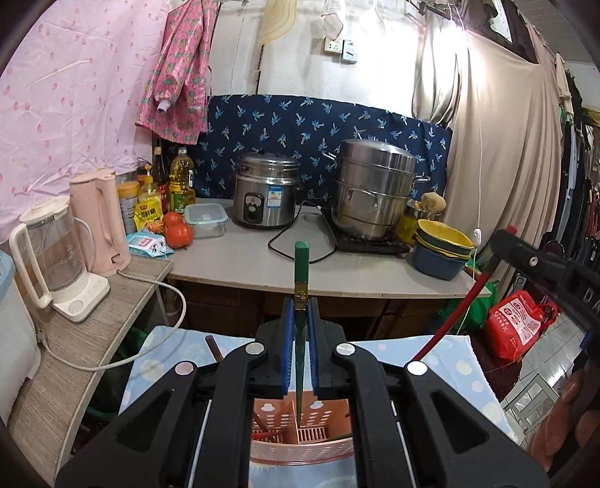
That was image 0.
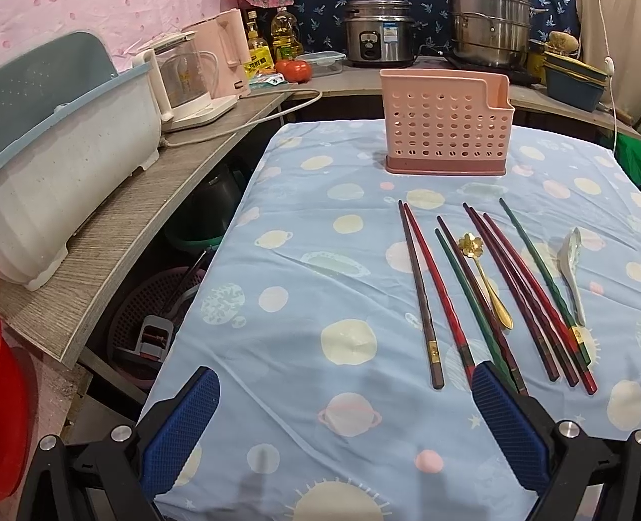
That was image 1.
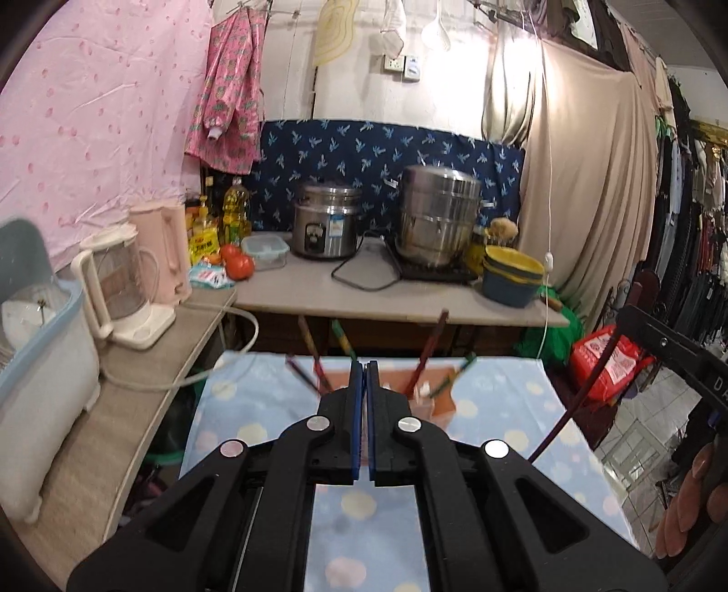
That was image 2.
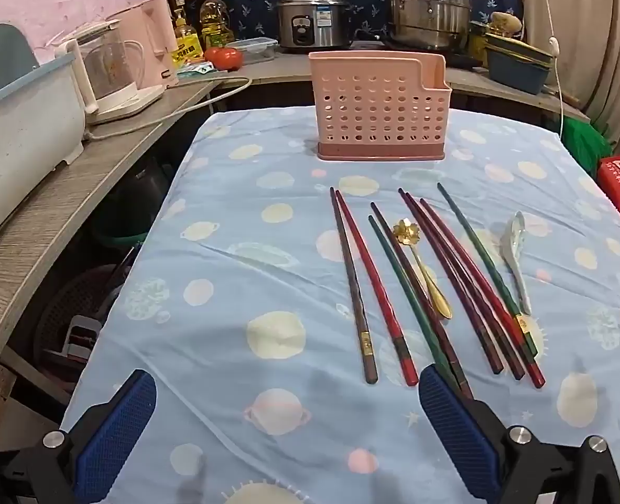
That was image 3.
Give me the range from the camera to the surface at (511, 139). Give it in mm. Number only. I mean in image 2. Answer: 1034
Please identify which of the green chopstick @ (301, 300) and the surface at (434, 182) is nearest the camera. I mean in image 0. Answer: green chopstick @ (301, 300)
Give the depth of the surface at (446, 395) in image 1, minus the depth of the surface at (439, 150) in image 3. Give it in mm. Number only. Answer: -228
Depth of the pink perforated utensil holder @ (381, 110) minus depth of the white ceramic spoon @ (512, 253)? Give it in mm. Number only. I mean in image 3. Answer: 106
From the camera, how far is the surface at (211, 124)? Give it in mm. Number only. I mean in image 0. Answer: 907
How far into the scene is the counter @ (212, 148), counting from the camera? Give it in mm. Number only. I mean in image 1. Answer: 462
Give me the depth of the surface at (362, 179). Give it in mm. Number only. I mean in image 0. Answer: 684
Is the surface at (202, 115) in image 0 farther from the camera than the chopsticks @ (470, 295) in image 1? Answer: Yes
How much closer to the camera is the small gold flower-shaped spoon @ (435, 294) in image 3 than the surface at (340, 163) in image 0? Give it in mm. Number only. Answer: 477
